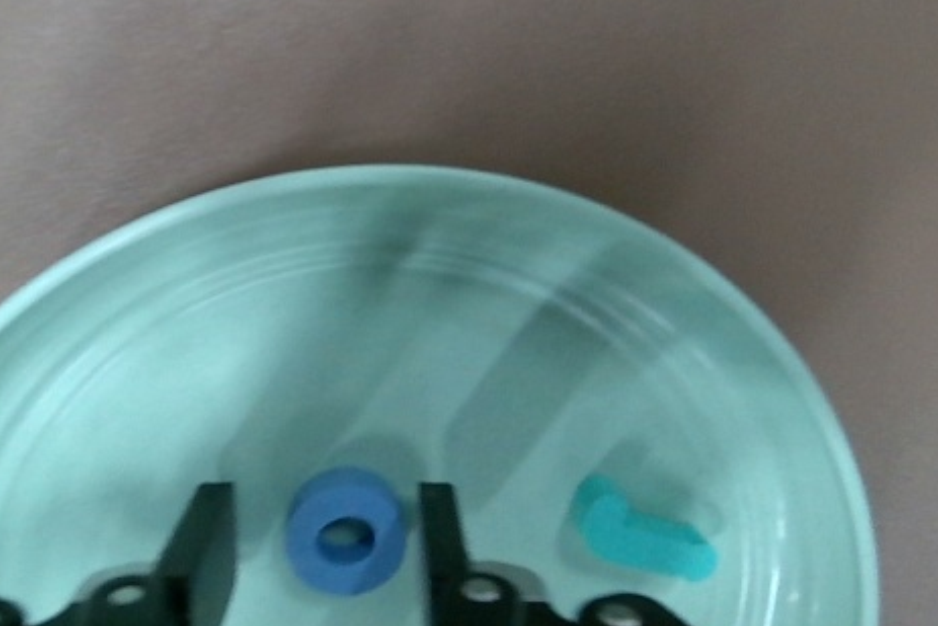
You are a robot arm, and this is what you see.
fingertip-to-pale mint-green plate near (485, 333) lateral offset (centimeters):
right by 3.3
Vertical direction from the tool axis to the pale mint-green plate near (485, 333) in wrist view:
up
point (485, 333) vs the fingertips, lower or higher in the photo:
higher
